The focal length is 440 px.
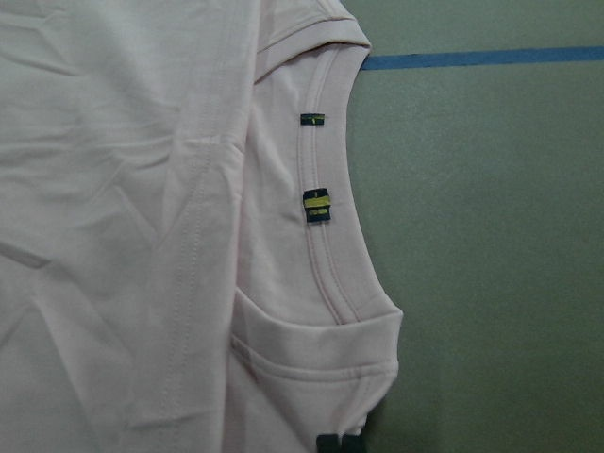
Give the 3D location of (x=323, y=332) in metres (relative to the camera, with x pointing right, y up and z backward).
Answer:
(0.008, -0.045, -0.181)

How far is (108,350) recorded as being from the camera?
0.183 m

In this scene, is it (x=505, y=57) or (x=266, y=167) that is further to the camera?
(x=505, y=57)

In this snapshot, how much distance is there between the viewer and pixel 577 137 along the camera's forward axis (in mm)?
220

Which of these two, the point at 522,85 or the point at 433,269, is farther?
the point at 522,85

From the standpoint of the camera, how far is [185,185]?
0.211m

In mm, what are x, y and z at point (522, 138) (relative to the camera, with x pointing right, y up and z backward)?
(111, 44, -221)

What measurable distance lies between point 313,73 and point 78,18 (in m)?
0.154

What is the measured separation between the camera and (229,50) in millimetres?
249

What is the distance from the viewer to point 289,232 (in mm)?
204

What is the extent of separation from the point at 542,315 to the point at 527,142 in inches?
3.47

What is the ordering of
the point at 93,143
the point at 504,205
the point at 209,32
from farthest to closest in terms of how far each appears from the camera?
the point at 209,32, the point at 93,143, the point at 504,205

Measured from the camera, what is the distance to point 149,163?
22.1 centimetres

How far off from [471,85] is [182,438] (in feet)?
0.721

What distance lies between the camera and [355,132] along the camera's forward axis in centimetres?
22.7

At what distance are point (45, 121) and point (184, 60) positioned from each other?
0.269ft

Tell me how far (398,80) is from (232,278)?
0.142m

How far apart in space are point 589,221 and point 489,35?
0.122m

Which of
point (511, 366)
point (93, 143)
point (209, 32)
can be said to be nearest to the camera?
point (511, 366)

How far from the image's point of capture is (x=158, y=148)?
225mm

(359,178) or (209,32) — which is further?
(209,32)

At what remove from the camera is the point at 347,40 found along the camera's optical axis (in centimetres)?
24.8

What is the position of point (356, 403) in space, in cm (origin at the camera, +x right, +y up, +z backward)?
(2.0, -6.8, -16.7)
